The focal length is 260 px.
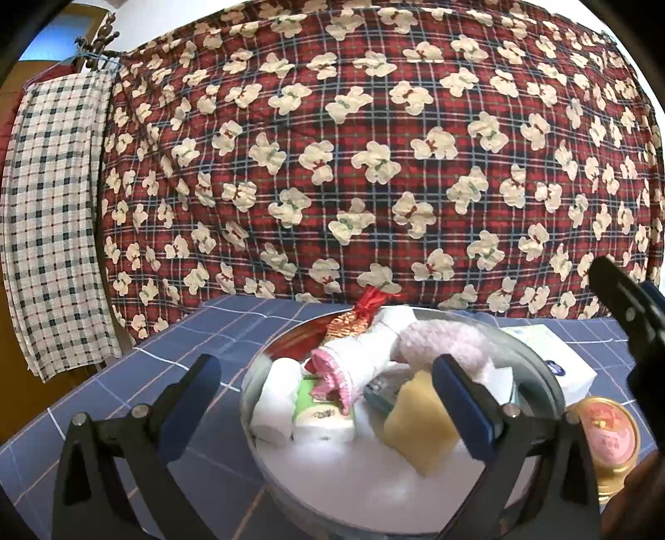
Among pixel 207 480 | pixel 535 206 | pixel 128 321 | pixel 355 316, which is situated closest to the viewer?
pixel 207 480

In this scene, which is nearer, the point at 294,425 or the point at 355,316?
the point at 294,425

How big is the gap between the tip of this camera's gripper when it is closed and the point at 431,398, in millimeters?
81

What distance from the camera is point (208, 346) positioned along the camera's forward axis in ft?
1.063

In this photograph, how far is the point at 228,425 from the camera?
196mm

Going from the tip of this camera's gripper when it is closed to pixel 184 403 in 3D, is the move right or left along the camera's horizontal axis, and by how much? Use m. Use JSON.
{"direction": "left", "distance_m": 0.049}

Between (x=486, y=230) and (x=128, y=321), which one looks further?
(x=128, y=321)

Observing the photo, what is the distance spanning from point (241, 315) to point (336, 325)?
23.5cm

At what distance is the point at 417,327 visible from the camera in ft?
0.592

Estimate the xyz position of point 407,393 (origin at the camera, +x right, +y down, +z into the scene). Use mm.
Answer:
(57, 75, 157)

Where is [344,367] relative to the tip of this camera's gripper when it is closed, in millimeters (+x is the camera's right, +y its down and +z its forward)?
(14, 25, 45)

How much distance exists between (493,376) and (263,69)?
2.000 ft

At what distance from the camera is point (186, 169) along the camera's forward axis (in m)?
0.437

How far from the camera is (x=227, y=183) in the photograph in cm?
43.0

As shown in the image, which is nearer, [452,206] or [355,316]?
[355,316]

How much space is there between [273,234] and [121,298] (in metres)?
0.560

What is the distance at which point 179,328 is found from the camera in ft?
1.232

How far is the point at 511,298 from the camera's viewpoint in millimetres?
397

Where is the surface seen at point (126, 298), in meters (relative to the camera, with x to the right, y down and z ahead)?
(-0.595, 0.043, 0.593)

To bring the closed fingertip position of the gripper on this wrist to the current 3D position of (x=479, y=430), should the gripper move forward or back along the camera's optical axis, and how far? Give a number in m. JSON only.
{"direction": "back", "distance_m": 0.068}

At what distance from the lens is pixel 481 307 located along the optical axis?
0.417 m

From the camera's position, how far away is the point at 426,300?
0.434 meters

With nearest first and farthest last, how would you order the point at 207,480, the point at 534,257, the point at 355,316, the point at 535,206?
1. the point at 207,480
2. the point at 355,316
3. the point at 535,206
4. the point at 534,257

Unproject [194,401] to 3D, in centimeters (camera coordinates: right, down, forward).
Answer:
(-4.9, 4.4, 7.9)

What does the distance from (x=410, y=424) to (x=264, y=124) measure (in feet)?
1.572

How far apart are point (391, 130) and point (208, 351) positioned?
0.428 metres

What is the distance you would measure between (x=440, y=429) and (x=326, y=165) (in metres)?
0.389
